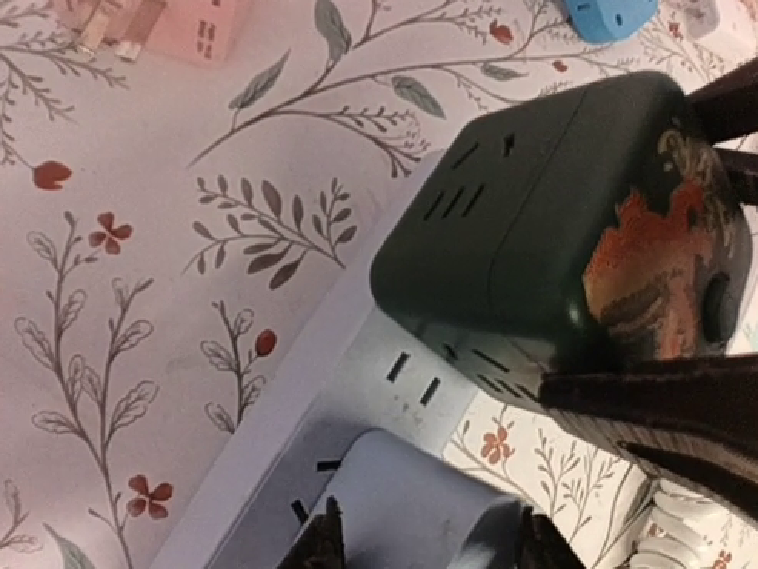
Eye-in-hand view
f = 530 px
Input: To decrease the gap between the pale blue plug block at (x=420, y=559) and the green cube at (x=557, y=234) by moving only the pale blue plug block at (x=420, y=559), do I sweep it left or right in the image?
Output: right
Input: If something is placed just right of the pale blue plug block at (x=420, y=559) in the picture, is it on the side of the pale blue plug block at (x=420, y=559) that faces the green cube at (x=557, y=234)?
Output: yes
